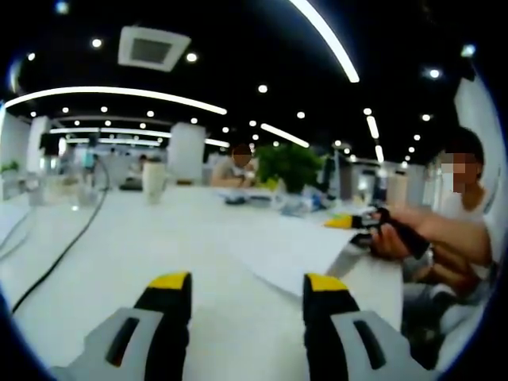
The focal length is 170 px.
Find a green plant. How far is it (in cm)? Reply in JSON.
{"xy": [291, 163], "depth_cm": 62.0}
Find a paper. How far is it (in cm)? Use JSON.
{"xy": [282, 249], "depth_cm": 27.0}
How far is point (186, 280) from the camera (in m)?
0.094
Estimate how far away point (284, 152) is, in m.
0.655
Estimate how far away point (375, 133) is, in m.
3.678
